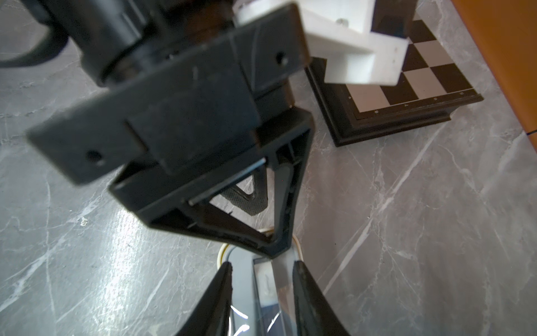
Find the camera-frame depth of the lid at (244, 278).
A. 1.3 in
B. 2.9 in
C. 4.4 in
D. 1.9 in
C
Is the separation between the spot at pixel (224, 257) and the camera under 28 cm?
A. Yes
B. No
A
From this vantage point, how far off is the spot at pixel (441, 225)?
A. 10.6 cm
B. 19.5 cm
B
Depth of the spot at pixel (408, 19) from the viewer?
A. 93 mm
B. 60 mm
A
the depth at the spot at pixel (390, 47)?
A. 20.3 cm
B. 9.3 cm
B
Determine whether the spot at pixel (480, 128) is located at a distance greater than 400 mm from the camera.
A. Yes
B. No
B
